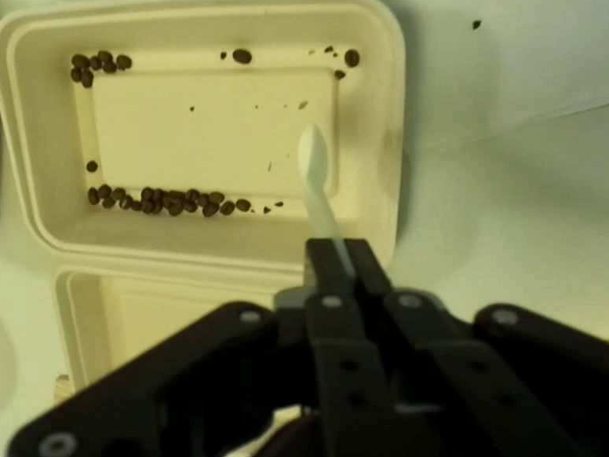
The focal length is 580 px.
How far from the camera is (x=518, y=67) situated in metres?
0.31

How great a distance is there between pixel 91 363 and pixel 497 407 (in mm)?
390

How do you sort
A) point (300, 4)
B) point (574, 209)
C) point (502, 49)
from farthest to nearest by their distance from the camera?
point (574, 209) > point (502, 49) > point (300, 4)

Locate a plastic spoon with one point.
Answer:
(319, 202)

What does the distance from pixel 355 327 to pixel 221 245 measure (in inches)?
9.33

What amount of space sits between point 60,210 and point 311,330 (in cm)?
30.9

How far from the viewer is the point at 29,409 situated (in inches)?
19.08

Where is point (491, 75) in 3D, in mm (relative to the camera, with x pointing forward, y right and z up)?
(313, 96, 79)

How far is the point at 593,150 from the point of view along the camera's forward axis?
316 mm

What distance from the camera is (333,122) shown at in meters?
0.34

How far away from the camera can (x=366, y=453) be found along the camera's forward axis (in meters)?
0.08

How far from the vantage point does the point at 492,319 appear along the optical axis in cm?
12.6

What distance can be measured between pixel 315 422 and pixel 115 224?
31.8cm

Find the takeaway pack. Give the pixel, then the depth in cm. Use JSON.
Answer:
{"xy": [212, 140], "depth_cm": 35.6}

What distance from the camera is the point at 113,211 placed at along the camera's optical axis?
38.9cm

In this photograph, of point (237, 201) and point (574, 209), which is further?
point (237, 201)

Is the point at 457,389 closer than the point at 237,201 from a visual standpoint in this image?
Yes

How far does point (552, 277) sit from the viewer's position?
344mm

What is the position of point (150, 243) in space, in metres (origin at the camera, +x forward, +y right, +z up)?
(0.356, -0.098, -0.010)
